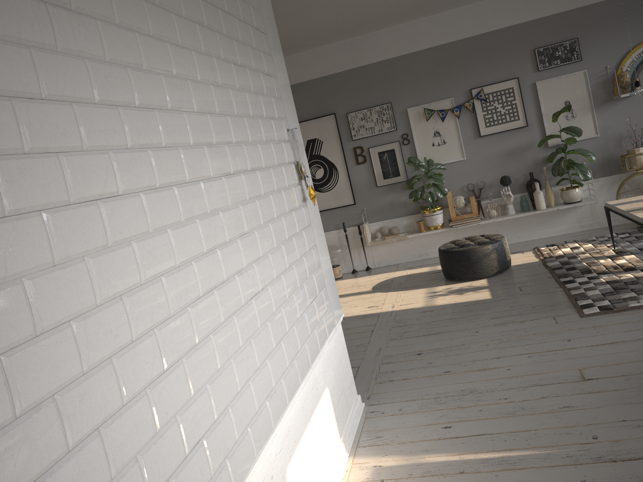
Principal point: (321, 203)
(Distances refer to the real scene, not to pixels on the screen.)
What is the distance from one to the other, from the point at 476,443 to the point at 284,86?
2.13 meters

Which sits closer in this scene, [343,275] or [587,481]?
[587,481]

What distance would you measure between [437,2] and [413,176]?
79.8 inches

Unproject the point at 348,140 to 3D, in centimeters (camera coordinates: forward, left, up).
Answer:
(732, -35, 83)

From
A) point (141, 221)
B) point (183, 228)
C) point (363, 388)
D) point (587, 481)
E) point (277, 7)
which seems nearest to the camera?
point (141, 221)

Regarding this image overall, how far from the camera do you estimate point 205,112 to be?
2062 mm

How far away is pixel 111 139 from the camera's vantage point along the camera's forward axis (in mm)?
1442

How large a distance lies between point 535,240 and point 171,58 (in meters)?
6.00

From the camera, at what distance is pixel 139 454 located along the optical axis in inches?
51.2

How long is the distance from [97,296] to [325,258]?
6.78 feet

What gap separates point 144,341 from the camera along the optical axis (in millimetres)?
1404

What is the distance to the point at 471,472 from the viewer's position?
2.52 meters

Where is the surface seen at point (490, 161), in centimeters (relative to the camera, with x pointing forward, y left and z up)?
(696, -211, 52)

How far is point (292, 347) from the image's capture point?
7.92 feet

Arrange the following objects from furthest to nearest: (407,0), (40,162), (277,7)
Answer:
(407,0), (277,7), (40,162)

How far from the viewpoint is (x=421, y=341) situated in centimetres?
430

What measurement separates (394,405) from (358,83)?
4749mm

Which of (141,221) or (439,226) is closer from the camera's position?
(141,221)

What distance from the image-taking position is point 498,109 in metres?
6.84

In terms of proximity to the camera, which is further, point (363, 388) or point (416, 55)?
point (416, 55)

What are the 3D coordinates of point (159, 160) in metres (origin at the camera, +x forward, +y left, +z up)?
(1.65, 0.48, 0.13)

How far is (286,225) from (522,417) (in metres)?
1.59

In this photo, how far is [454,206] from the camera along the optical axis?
6.89 m
